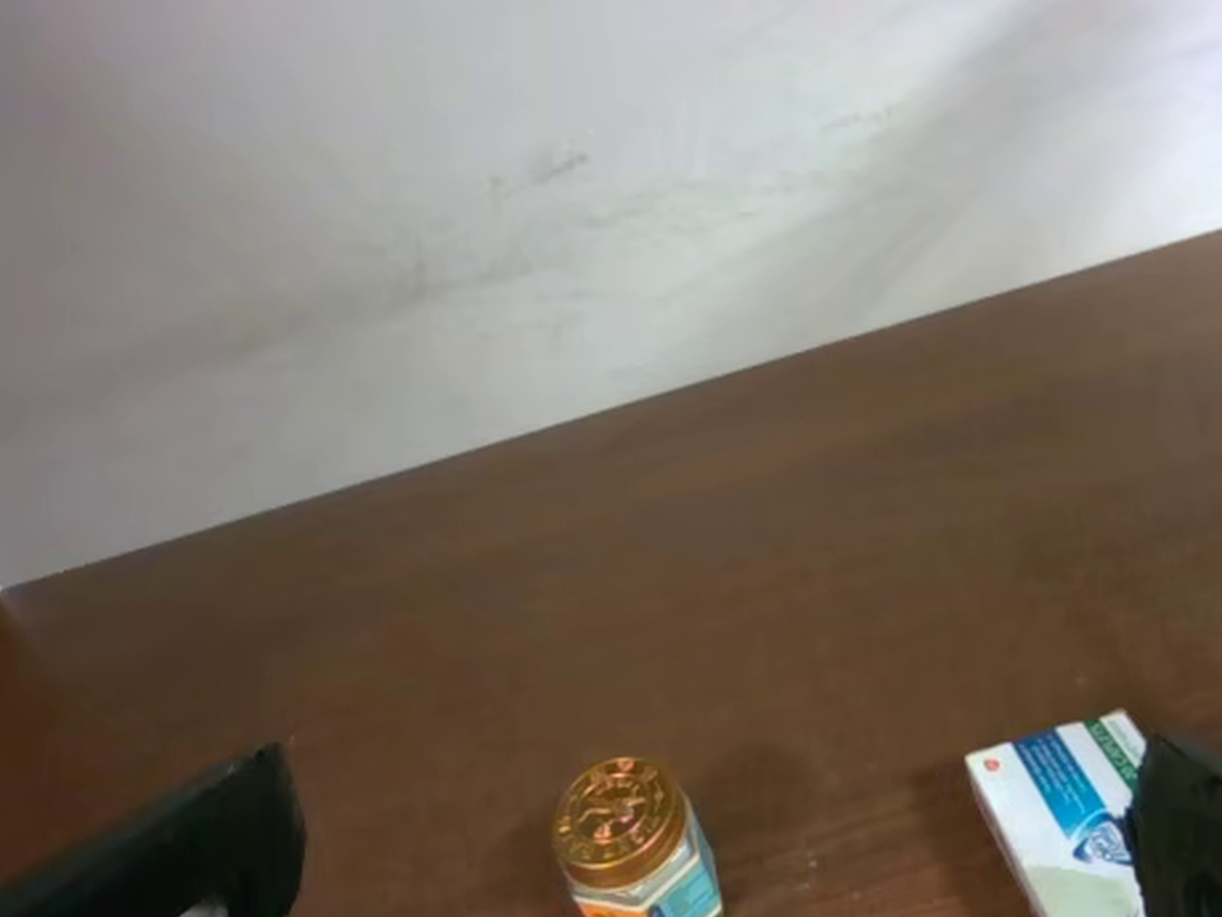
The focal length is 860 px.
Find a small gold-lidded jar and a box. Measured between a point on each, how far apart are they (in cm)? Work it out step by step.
Small gold-lidded jar: at (634, 860), depth ~ 23.5 cm
Box: at (1053, 780), depth ~ 24.6 cm
Offset across the image ~ 12.0 cm
Depth offset = 24.6 - 23.5 = 1.1 cm
Total distance = sqrt(offset across the image**2 + depth offset**2) = sqrt(12.0**2 + 1.1**2) = 12.1 cm
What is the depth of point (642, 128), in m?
0.543
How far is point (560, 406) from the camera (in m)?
0.630
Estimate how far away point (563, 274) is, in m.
0.583
